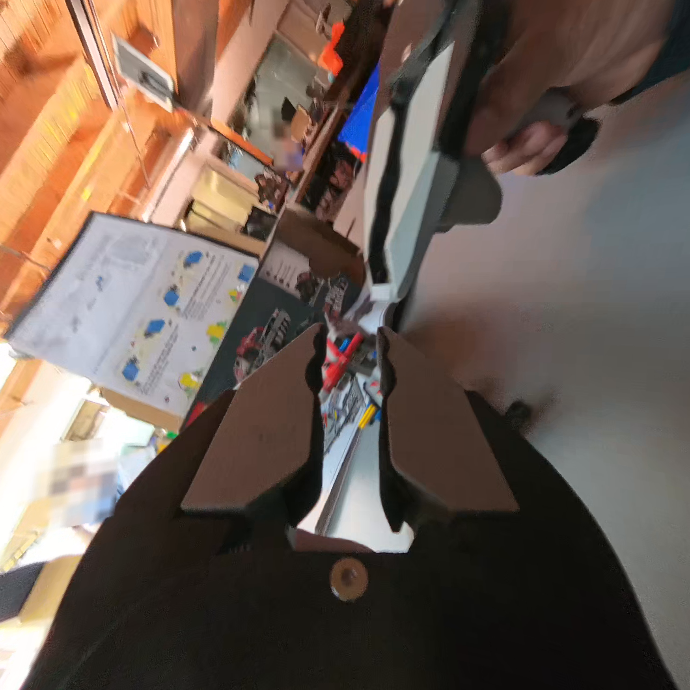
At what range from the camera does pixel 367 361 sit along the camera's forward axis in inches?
7.48

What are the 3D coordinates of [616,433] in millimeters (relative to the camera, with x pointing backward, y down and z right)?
(-134, 39, 118)

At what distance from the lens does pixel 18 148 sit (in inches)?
135.85

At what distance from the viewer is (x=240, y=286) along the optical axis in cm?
53.8

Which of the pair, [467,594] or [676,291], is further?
[676,291]

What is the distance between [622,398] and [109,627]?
18.4cm

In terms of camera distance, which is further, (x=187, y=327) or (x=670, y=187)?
(x=187, y=327)

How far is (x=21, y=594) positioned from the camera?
1.445 m

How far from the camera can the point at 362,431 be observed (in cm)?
29.8

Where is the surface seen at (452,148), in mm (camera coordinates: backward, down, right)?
(-135, -81, 44)

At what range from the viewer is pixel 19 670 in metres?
3.309

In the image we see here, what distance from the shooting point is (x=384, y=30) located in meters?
2.720

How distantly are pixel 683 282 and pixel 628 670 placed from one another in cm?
16.3

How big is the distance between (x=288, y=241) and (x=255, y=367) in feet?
0.555

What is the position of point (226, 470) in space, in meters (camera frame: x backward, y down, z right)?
(-0.070, 0.028, -0.026)

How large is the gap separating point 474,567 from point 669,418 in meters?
0.129

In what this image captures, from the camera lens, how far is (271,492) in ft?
0.214

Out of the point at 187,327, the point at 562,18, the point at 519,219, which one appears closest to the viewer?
the point at 562,18

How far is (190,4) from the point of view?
14.254 feet

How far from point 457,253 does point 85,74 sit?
625.3 centimetres

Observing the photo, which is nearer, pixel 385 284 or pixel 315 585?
pixel 315 585

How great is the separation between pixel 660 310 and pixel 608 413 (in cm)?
5.2

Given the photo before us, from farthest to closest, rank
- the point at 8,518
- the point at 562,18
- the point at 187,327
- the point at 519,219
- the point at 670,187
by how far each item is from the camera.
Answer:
1. the point at 8,518
2. the point at 187,327
3. the point at 519,219
4. the point at 670,187
5. the point at 562,18
